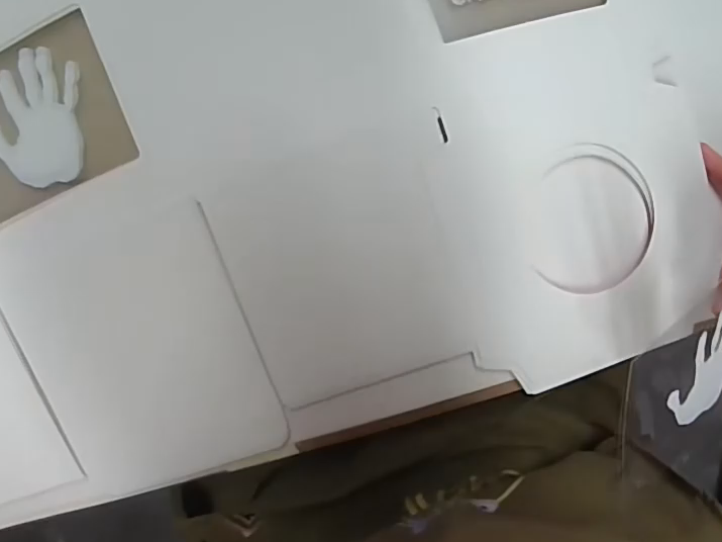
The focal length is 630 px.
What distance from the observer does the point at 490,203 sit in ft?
0.91

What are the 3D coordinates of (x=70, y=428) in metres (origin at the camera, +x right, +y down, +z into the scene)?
(-0.147, 0.076, 0.283)

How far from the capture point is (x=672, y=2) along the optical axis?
26.7cm

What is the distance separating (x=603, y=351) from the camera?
29.9cm

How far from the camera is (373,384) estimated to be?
0.963 ft

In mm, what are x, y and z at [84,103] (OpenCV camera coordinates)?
(-121, -79, 253)

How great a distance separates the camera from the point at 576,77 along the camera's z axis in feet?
0.88

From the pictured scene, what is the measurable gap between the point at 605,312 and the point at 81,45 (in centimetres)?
27.8

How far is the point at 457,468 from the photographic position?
1.134 feet

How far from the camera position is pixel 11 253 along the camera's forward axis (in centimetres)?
26.2

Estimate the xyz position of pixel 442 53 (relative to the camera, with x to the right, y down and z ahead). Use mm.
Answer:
(36, -95, 258)

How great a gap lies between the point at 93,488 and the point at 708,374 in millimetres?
304

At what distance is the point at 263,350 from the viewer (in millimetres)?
284

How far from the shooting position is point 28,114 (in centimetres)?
25.0
